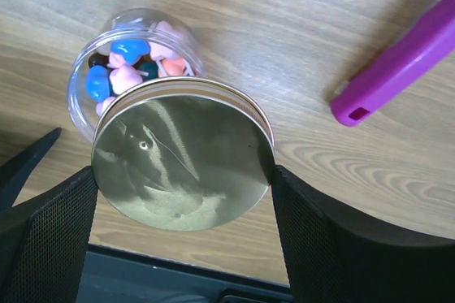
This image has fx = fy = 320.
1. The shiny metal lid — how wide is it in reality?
roughly 7.5 cm
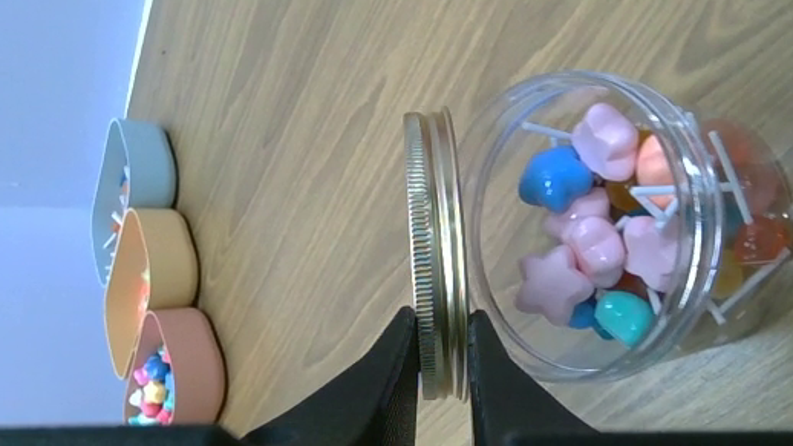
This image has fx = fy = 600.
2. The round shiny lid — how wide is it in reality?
roughly 1.2 cm
